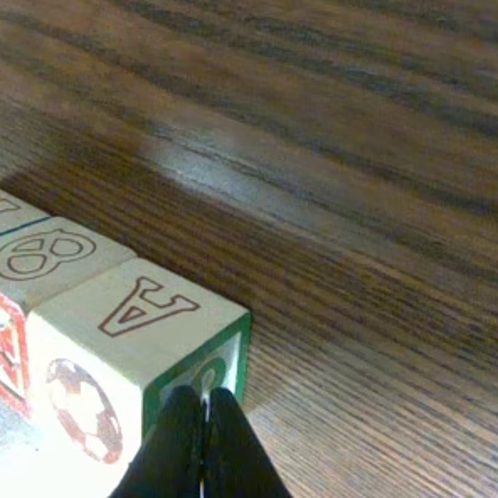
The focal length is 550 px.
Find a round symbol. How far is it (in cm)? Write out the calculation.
Location: (81, 406)
Opposite edges: (51, 361), (116, 459)
Size in the image = √((116 - 51)² + (459 - 361)²) = 118 px
Physical size ≈ 2.1 cm
Distance = focal length × physical size / size in the image = 550 × 2.1 / 118 = 9.8 cm
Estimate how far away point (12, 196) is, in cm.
14.9
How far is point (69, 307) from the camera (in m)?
0.104
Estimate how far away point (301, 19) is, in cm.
8.3
